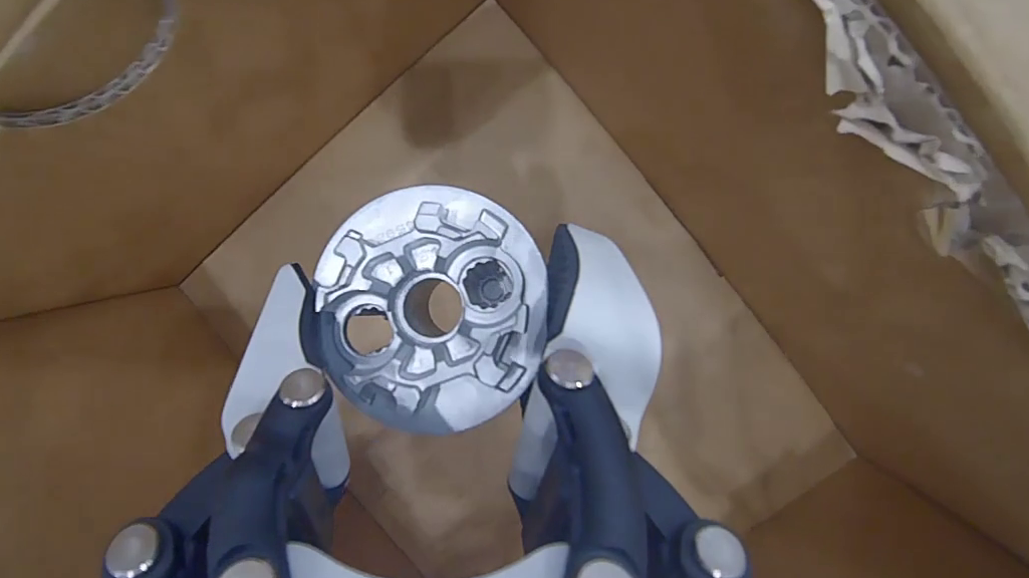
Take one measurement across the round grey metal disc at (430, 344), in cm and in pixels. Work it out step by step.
Actual span: about 5.8 cm
Endpoints: (430, 186), (430, 432)
Span in the image = 432 - 186 = 246 px
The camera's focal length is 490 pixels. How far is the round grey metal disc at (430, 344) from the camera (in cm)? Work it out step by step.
Distance = focal length * actual span / span in the image = 490 * 5.8 / 246 = 11.6 cm
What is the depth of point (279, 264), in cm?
25.6
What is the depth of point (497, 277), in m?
0.12
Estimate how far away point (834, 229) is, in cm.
13.3
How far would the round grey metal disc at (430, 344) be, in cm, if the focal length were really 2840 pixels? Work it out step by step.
Distance = focal length * actual span / span in the image = 2840 * 5.8 / 246 = 67.0 cm
